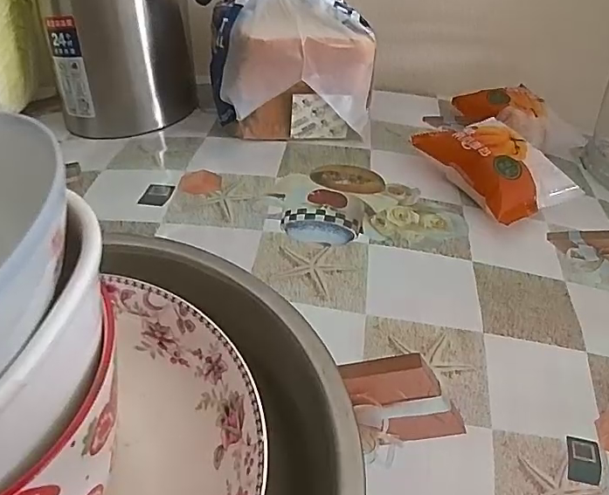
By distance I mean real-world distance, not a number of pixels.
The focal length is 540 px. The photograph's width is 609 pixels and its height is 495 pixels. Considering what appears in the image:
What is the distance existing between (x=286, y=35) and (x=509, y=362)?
261 millimetres

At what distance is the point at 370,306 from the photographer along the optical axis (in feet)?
0.963

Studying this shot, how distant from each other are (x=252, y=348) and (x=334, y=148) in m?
0.267

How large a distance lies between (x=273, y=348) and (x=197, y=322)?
31 mm

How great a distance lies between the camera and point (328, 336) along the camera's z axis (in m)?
0.275

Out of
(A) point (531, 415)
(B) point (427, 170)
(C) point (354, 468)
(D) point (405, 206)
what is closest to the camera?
(C) point (354, 468)

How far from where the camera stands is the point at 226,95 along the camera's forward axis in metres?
0.398

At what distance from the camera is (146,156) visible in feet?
1.350

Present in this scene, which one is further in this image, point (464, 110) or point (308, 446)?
point (464, 110)

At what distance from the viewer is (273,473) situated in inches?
6.00

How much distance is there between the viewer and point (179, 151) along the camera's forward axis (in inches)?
16.46

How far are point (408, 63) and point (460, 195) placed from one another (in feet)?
0.676

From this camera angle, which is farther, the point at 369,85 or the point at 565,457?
the point at 369,85

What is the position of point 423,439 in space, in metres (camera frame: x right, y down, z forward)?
(0.056, 0.085, 0.231)

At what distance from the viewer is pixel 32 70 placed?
0.463 meters

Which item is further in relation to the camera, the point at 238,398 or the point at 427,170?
the point at 427,170

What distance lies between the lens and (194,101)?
19.10 inches

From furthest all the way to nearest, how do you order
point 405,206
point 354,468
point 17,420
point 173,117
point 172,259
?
1. point 173,117
2. point 405,206
3. point 172,259
4. point 354,468
5. point 17,420

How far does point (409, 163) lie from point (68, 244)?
0.332 metres

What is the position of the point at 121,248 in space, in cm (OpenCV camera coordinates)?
(-8.0, -0.2, 22.9)

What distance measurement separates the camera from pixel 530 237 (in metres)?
0.358

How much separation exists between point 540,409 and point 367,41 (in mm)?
282

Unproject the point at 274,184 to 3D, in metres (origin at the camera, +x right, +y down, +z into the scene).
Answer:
(-0.020, -0.045, 0.381)
